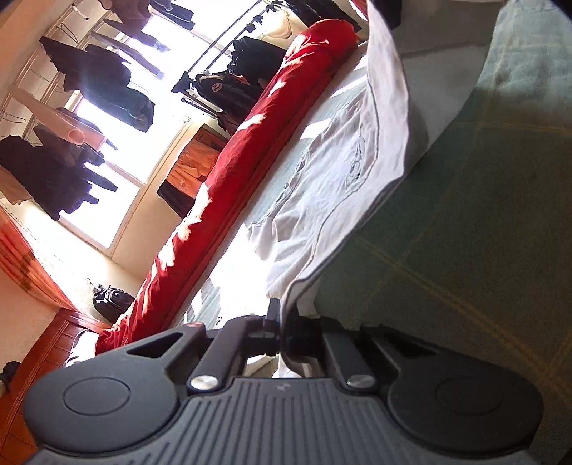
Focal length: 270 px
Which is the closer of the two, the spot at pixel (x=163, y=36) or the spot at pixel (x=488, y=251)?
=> The spot at pixel (x=488, y=251).
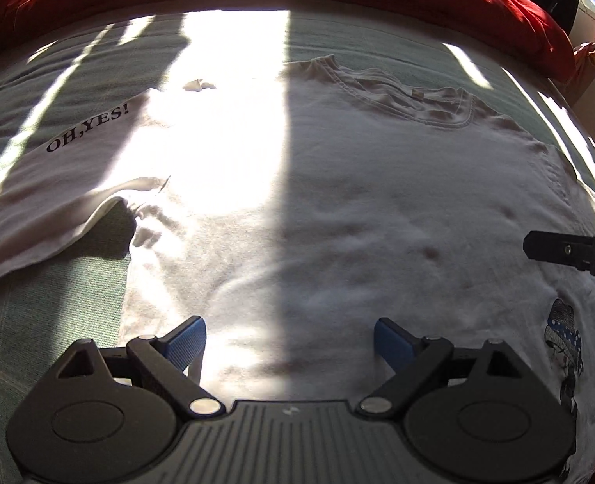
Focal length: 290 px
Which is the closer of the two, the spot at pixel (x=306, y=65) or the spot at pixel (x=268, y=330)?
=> The spot at pixel (x=268, y=330).
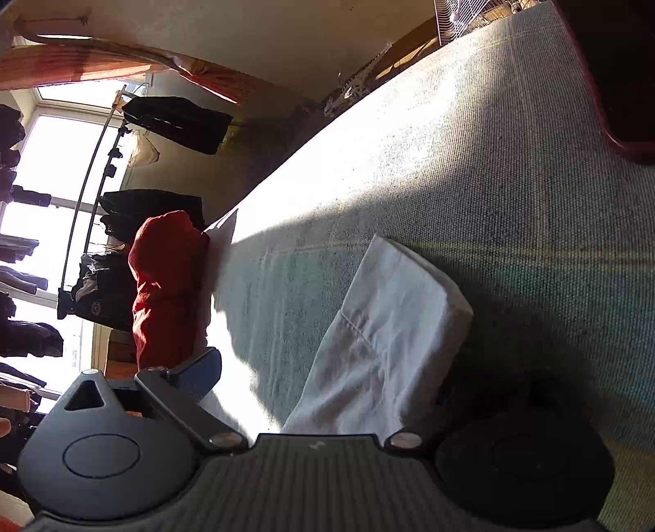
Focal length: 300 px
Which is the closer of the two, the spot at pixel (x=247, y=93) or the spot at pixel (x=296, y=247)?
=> The spot at pixel (x=296, y=247).
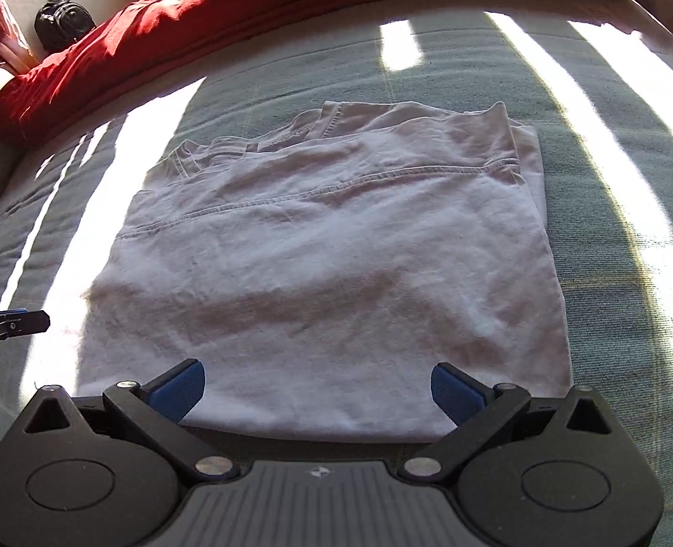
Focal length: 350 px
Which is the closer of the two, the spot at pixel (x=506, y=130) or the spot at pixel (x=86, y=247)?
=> The spot at pixel (x=506, y=130).
